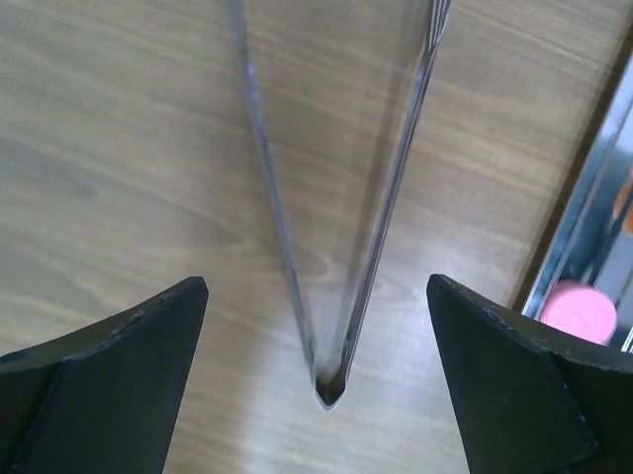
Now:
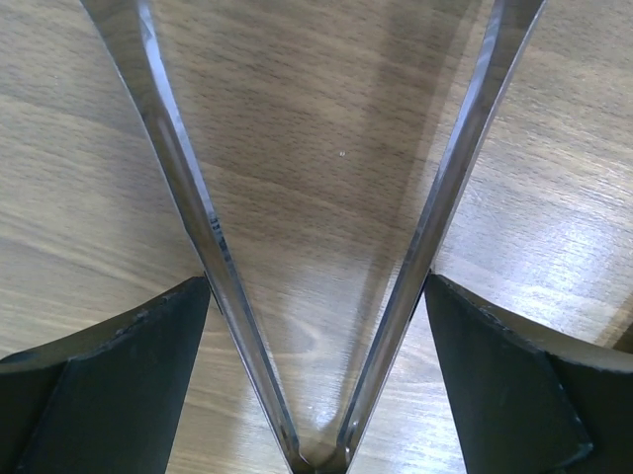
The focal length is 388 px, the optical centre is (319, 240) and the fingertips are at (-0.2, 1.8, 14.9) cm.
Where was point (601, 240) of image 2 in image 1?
[503, 194]
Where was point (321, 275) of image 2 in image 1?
[333, 217]
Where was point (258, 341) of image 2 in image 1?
[292, 268]
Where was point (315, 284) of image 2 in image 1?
[328, 224]
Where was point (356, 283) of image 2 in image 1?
[354, 223]
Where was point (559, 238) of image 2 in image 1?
[477, 192]
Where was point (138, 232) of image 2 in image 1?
[209, 180]
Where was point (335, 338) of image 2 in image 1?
[340, 265]
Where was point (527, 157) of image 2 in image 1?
[450, 142]
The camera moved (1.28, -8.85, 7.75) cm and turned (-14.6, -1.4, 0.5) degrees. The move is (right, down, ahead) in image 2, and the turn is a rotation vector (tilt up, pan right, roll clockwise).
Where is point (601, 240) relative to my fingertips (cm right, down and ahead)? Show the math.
Same point in image 1: (503, 194)
Lens distortion: small
Without the rotation = (503, 194) rotated by (14.6, 1.4, -0.5) degrees = (527, 85)
Disparity in y = 85 - 240 = -155 px
Pixels from centre = 85 - 240 = -155 px
Depth = (focal length * move down - pixels from centre * move ahead) / disparity = (388 * (-8.85) - (-155) * 7.75) / (-155) = (-3433.8 - (-1201.25)) / (-155) = -2232.55 / (-155) = 14.4 cm
Right of the camera = (x - centre x) * depth / focal length = (601 - 319) * 14.4 / 388 = 10.5 cm
Down from the camera = (y - centre y) * depth / focal length = (240 - 240) * 14.4 / 388 = 0.0 cm
From the fingertips = (right, down, depth) - fingertips = (10.5, 0.0, 14.4) - (-0.2, 1.8, 14.9) = (10.7, -1.8, -0.5) cm
Would closing now pinch that exact spot? no
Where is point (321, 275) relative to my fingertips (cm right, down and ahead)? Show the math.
Same point in image 1: (333, 217)
Lens distortion: small
Without the rotation = (333, 217) rotated by (14.6, 1.4, -0.5) degrees = (343, 114)
Disparity in y = 114 - 275 = -161 px
Pixels from centre = 114 - 240 = -126 px
Depth = (focal length * move down - pixels from centre * move ahead) / disparity = (388 * (-8.85) - (-126) * 7.75) / (-161) = (-3433.8 - (-976.5)) / (-161) = -2457.3 / (-161) = 15.3 cm
Right of the camera = (x - centre x) * depth / focal length = (321 - 319) * 15.3 / 388 = 0.1 cm
Down from the camera = (y - centre y) * depth / focal length = (275 - 240) * 15.3 / 388 = 1.4 cm
From the fingertips = (right, down, depth) - fingertips = (0.1, 1.4, 15.3) - (-0.2, 1.8, 14.9) = (0.3, -0.4, 0.4) cm
Would closing now pinch that exact spot? yes
